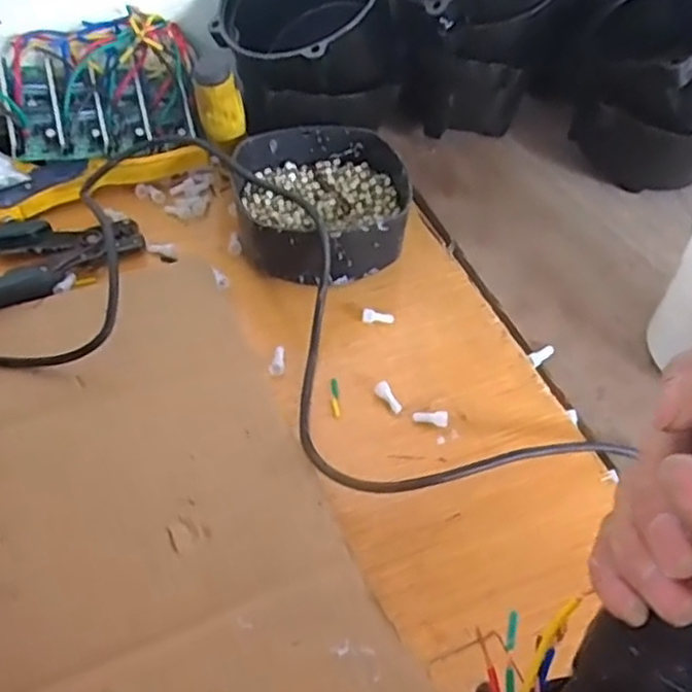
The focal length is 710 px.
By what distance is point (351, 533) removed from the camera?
0.364 meters

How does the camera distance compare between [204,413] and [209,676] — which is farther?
[204,413]

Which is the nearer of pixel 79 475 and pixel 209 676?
pixel 209 676

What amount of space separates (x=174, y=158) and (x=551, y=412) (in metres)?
0.338

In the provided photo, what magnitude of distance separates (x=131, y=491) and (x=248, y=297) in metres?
0.157

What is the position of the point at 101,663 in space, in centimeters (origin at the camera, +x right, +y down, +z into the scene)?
(-10.8, 14.0, 31.4)

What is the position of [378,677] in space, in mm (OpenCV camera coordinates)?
(14, 147, 314)

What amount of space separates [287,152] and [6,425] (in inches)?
10.73

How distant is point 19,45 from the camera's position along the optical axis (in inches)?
20.81

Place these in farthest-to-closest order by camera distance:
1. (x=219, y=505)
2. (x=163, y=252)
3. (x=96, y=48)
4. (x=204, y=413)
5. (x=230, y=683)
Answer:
(x=96, y=48)
(x=163, y=252)
(x=204, y=413)
(x=219, y=505)
(x=230, y=683)

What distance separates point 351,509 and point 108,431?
0.144 m

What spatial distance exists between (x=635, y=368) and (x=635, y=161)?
0.616 ft

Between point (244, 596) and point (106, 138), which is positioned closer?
point (244, 596)

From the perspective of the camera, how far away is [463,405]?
16.66 inches

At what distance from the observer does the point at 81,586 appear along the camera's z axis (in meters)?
0.338

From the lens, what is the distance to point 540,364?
1.475 ft

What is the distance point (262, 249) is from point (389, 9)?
227mm

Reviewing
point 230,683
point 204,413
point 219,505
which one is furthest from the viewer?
point 204,413

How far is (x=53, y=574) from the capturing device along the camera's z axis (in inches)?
13.49

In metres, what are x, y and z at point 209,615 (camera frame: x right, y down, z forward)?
(-0.063, 0.125, 0.329)

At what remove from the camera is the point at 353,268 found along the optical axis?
0.470 meters

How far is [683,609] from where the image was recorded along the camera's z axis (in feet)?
0.582

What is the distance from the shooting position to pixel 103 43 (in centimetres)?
55.3
